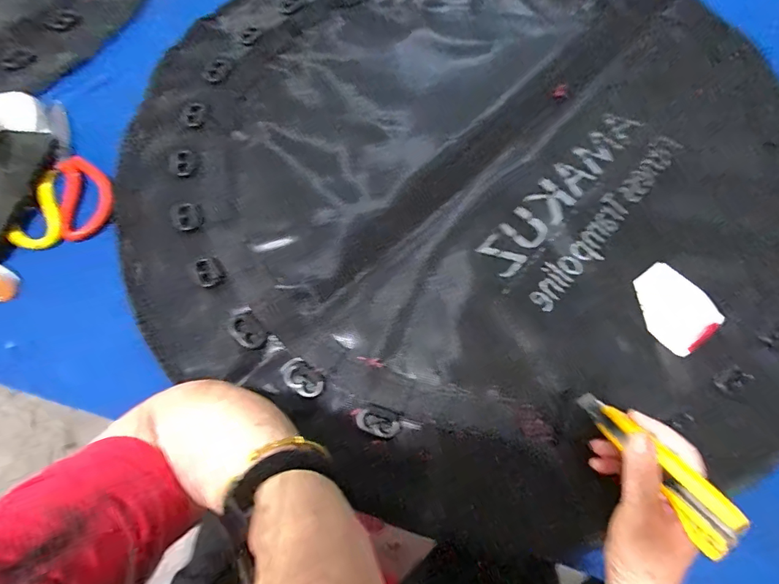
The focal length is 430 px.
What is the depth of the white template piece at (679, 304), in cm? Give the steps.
Opposite edges: (638, 276), (705, 342)
Physical size across the view ≈ 10.5 cm
Size in pixels = √((705 − 638)² + (342 − 276)²) = 94 px
Distance = focal length × physical size ÷ size in pixels = 430 × 10.5 ÷ 94 = 48.0 cm
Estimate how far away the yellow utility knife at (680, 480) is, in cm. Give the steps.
Opposite edges: (588, 394), (728, 554)
Physical size across the view ≈ 18.0 cm
Size in pixels = √((728 − 588)² + (554 − 394)²) = 213 px
Distance = focal length × physical size ÷ size in pixels = 430 × 18.0 ÷ 213 = 36.3 cm
